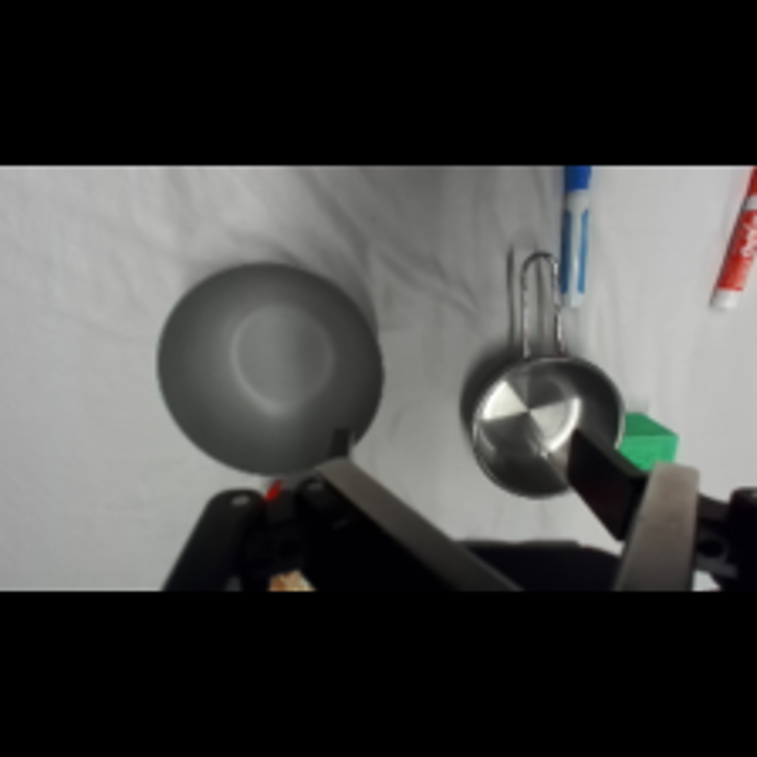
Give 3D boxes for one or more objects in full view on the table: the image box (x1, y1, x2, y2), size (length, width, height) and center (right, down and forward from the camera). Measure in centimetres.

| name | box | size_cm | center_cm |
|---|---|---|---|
| gray bowl | [159, 264, 385, 477] | [17.4, 17.0, 4.6] | [-8.7, -0.6, 35.4] |

